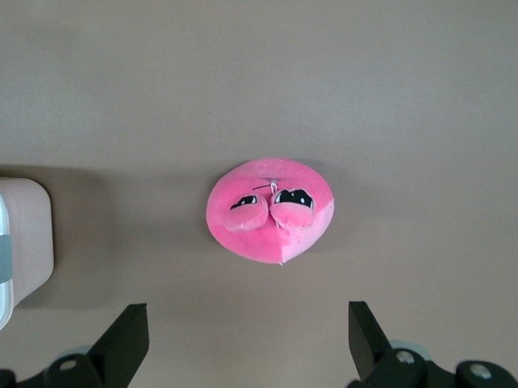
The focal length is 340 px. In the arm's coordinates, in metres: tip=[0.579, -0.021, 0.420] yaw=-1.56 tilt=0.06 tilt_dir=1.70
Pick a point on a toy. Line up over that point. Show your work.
Toy: at (270, 208)
Where the gripper would land: (271, 208)
Error right in the picture ~ -0.001 m
Error up in the picture ~ -0.001 m
Picture right, in the arm's axes = (cos(yaw), sin(yaw)) = (cos(-1.56), sin(-1.56)) = (0.011, -1.000)
Picture up, in the arm's axes = (-sin(yaw), cos(yaw)) = (1.000, 0.011)
Move = error right * picture right + error up * picture up = -0.001 * (0.011, -1.000) + (-0.001) * (1.000, 0.011) = (-0.001, 0.001) m
New position = tip + move = (0.579, -0.021) + (-0.001, 0.001) = (0.578, -0.020) m
Length of the move = sqrt((-0.001)**2 + 0.001**2) = 0.001 m
Lined up to begin with (within 0.02 m)? 0.001 < 0.02, so yes
